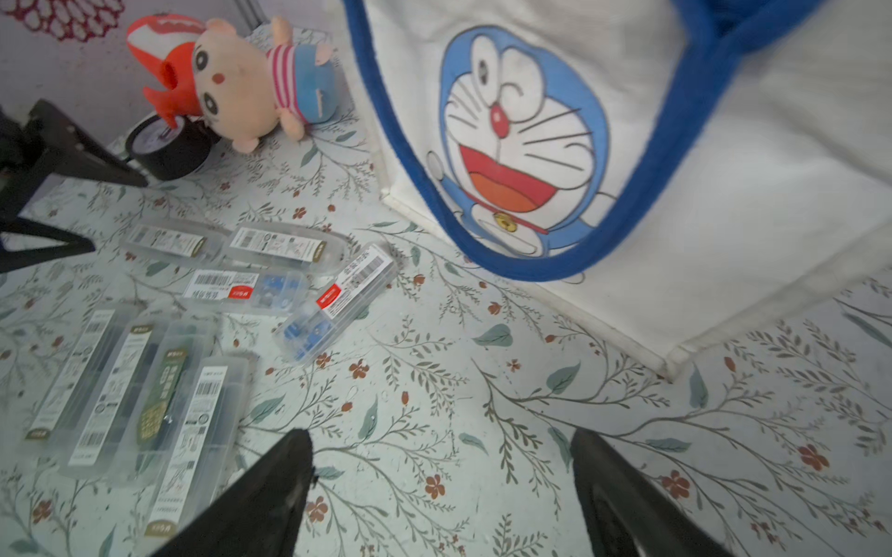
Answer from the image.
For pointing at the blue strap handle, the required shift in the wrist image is up.
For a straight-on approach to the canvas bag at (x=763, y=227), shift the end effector 14cm to the right and 4cm up.
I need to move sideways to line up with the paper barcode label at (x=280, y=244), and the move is 18cm to the left.
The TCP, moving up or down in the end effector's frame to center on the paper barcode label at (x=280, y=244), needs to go 4cm down.
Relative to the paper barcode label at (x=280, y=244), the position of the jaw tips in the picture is lower.
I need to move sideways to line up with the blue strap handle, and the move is 7cm to the right.
